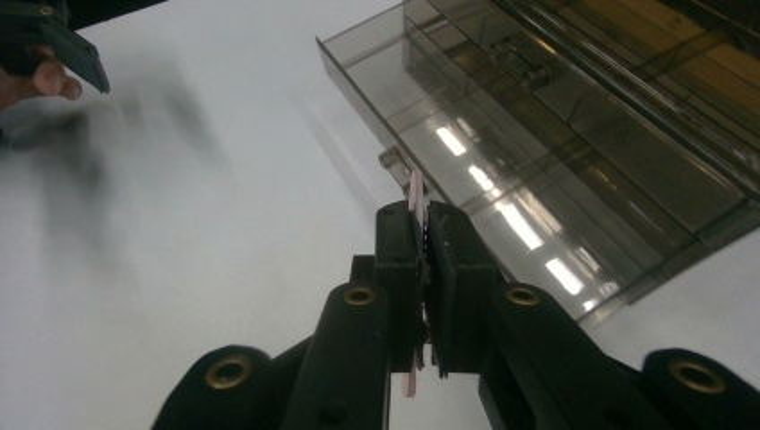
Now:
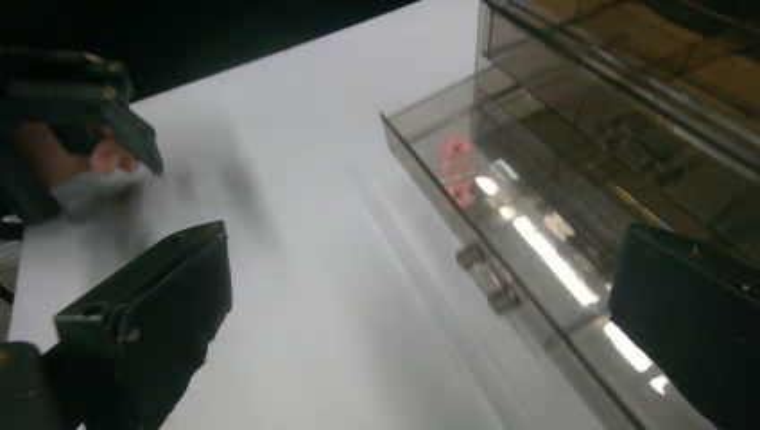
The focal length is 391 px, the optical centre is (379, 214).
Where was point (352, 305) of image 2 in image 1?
[295, 210]
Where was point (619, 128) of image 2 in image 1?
[506, 45]
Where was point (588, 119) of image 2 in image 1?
[488, 40]
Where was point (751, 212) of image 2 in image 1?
[590, 107]
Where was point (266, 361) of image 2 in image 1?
[221, 258]
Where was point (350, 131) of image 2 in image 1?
[293, 61]
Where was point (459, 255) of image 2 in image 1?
[381, 157]
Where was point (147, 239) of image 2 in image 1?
[100, 163]
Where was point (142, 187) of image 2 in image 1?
[88, 115]
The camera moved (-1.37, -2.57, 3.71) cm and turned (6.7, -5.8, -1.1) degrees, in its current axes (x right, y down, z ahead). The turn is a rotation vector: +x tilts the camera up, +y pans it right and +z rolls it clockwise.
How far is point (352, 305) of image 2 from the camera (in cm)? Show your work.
Same point in image 1: (295, 210)
Lens distortion: small
Corrected for the turn = (295, 210) rotated by (-6.7, 5.8, 1.1) degrees = (335, 254)
Shift in y = 254 − 305 = -51 px
Pixels from centre = 254 − 214 = 40 px
Depth = (focal length × move down − pixels from centre × move ahead) / shift = (391 × (-2.57) − 40 × 3.71) / (-51) = (-1004.87 − 148.4) / (-51) = -1153.27 / (-51) = 22.6 cm
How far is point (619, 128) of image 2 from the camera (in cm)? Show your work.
Same point in image 1: (506, 45)
Lens distortion: small
Corrected for the turn = (506, 45) rotated by (-6.7, 5.8, 1.1) degrees = (548, 94)
Shift in x = 548 − 619 = -71 px
Pixels from centre = 548 − 379 = 169 px
Depth = (focal length × move right − pixels from centre × move ahead) / shift = (391 × (-1.37) − 169 × 3.71) / (-71) = (-535.67 − 626.99) / (-71) = -1162.66 / (-71) = 16.4 cm
